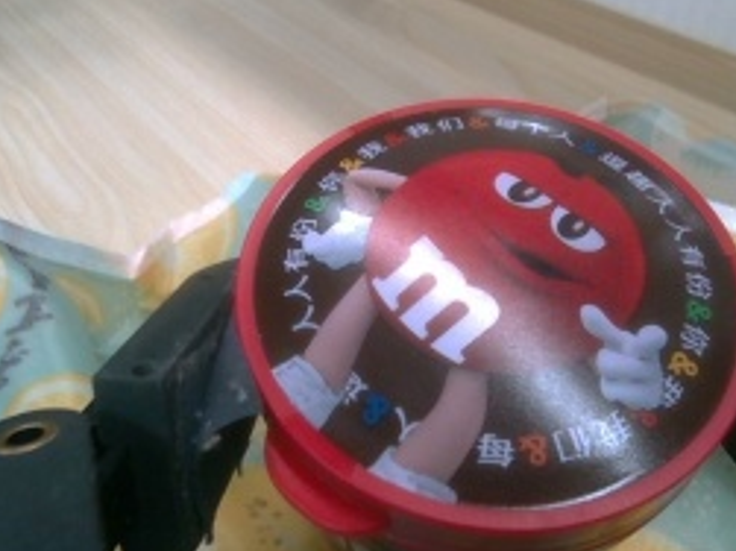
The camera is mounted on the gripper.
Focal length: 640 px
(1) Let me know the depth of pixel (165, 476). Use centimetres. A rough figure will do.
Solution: about 7 centimetres
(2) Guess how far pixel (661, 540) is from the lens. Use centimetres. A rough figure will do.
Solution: about 16 centimetres
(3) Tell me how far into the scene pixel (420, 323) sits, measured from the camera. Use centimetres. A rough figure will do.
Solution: about 8 centimetres
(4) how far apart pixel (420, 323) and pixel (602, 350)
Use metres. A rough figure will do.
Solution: about 0.02 metres
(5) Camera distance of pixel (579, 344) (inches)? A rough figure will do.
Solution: about 3 inches
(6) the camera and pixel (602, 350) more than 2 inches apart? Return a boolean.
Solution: true
